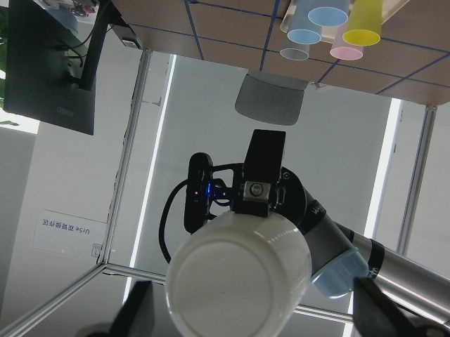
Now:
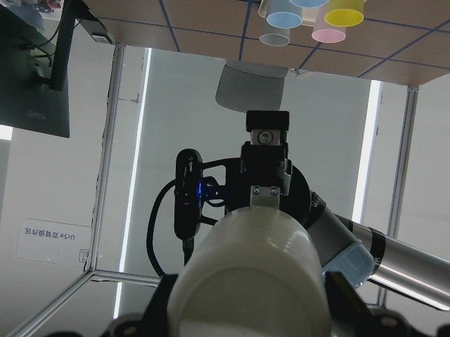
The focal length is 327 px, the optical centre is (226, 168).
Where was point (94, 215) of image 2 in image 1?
[110, 210]
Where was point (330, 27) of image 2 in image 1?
[348, 46]
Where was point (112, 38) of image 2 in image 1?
[140, 44]
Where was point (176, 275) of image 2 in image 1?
moved
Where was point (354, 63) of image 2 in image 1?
[372, 80]
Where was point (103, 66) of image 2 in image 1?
[129, 68]
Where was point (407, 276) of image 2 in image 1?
[404, 288]
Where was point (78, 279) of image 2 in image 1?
[90, 271]
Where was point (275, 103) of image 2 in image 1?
[293, 114]
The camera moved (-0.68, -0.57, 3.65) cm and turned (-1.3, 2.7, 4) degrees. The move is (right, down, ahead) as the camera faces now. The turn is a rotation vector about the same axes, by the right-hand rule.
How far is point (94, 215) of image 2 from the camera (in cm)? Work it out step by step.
Match in image 1: (110, 210)
Lens distortion: small
Without the rotation = (110, 210) rotated by (1.3, -2.7, -4) degrees = (96, 212)
Parallax in y = 212 - 215 = -3 px, too small to triangulate
Depth ≈ 124.2 cm
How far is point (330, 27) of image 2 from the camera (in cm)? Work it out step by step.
Match in image 1: (348, 46)
Lens distortion: small
Without the rotation = (348, 46) rotated by (1.3, -2.7, -4) degrees = (323, 32)
Parallax in x = 323 - 330 = -7 px, too small to triangulate
Depth ≈ 72.0 cm
